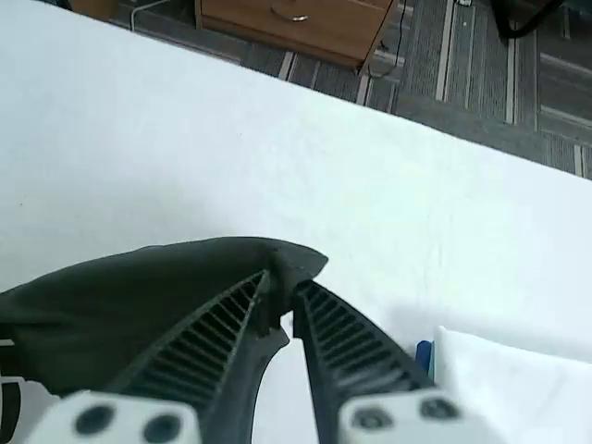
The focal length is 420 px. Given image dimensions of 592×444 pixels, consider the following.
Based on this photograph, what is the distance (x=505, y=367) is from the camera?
0.220 metres

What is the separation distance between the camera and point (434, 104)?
123.7 centimetres

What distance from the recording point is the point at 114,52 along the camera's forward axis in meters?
0.301

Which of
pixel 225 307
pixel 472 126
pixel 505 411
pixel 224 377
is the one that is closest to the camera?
pixel 224 377

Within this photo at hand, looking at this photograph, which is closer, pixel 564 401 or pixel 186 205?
pixel 564 401

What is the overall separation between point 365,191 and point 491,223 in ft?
0.307

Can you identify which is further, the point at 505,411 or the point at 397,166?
the point at 397,166

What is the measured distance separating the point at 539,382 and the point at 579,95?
144.5 cm

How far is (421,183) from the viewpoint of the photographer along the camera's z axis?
302mm

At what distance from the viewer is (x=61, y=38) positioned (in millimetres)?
298

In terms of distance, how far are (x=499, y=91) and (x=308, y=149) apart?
1220 millimetres

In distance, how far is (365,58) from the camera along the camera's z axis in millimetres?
1216

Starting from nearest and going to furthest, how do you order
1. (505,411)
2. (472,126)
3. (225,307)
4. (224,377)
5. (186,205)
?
(224,377) → (225,307) → (505,411) → (186,205) → (472,126)

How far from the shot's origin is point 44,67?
0.287 m

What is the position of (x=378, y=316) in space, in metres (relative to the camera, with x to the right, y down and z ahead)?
(0.046, 0.059, 0.261)

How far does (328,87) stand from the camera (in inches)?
47.48

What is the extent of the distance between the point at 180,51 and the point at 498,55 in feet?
4.386

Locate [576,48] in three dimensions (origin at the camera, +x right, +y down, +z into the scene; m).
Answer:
(0.933, -0.598, 1.432)

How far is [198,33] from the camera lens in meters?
1.211

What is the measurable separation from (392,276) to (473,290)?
0.056 m

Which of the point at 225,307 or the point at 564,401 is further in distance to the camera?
the point at 564,401

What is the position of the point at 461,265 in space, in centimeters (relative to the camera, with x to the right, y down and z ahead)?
(10.5, 2.9, 28.3)

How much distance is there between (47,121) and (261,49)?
1.047 meters
